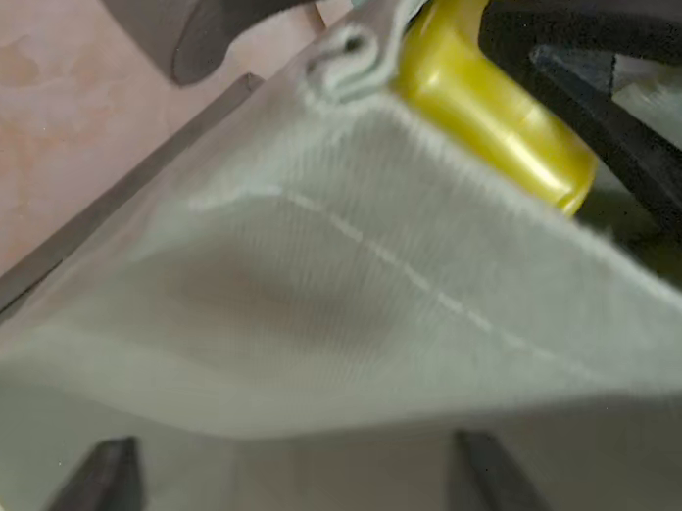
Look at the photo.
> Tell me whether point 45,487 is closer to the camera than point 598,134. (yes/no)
No
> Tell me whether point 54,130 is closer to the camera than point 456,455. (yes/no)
No
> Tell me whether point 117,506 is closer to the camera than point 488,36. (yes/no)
Yes
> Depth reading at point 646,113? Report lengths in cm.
17 cm
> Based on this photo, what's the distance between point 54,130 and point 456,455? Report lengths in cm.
31 cm
